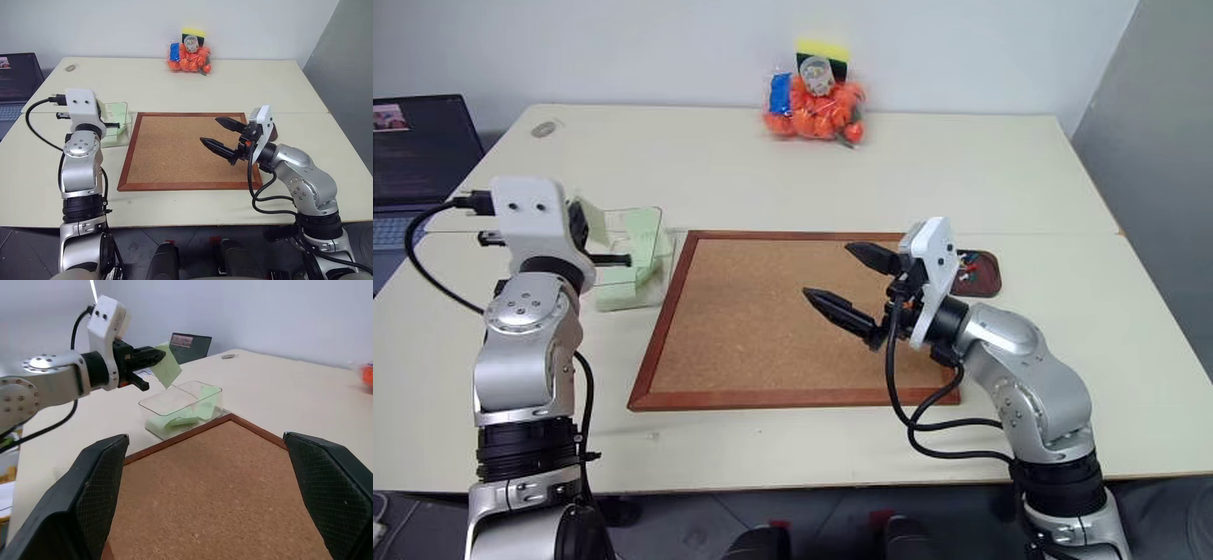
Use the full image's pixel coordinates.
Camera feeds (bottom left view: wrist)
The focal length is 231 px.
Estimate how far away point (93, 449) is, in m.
0.078
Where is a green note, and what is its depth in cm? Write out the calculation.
Position in the image: (167, 367)
Edge pixels: (152, 372), (175, 360)
Size in the image = √((175 - 152)² + (372 - 360)²) = 26 px
True size ≈ 4.5 cm
Depth = focal length × true size / size in the image = 231 × 4.5 / 26 = 40.0 cm
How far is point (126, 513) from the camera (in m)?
0.264
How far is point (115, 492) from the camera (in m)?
0.081
